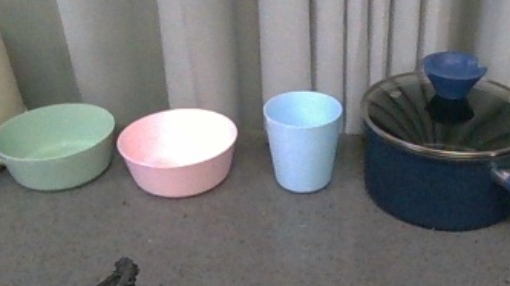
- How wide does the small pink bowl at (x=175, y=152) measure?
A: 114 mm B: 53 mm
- A
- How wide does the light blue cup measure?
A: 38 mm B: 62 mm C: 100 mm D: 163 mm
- B
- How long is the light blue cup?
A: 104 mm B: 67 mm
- A
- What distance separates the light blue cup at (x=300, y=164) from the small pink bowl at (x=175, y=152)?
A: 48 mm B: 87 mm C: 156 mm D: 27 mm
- C
